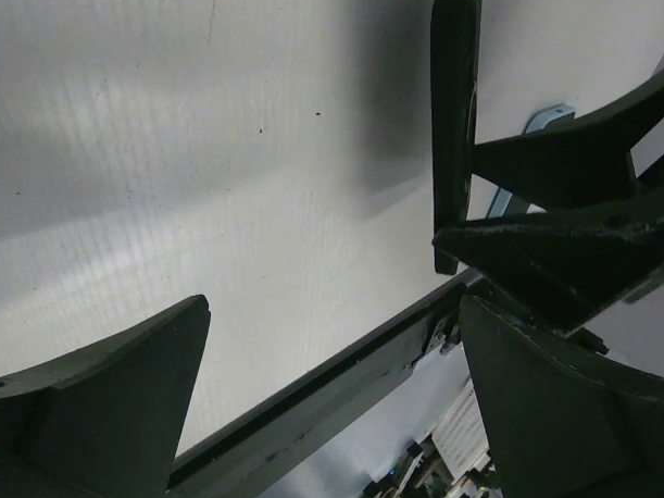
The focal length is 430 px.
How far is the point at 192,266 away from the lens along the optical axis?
0.656 feet

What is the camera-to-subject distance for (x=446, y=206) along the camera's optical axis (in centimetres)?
20.9

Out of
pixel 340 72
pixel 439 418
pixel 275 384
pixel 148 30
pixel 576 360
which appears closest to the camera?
pixel 576 360

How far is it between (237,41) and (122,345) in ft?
0.367

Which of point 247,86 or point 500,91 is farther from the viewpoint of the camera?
point 500,91

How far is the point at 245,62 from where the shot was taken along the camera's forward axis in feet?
0.523

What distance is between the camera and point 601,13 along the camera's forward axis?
336 mm

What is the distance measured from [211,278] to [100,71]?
109 millimetres

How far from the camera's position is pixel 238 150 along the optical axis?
0.590ft

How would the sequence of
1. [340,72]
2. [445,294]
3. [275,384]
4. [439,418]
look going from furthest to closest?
[439,418], [445,294], [275,384], [340,72]

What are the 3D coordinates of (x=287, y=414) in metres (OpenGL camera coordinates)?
(-0.038, -0.143, -0.365)

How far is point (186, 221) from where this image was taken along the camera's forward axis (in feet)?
0.599

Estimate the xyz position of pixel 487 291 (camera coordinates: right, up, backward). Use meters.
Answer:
(0.194, -0.054, -0.528)

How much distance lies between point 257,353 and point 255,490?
0.714 ft

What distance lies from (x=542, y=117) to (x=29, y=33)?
0.358 meters

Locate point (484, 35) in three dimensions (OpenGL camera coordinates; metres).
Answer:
(0.090, 0.126, -0.250)

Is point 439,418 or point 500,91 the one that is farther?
point 439,418

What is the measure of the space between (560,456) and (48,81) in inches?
6.24

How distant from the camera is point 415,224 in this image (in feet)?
1.079

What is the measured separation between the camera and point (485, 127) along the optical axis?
12.40 inches

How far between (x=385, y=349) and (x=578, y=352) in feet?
1.165

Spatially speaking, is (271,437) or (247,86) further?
(271,437)

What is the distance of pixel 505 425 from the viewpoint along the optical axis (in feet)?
0.350
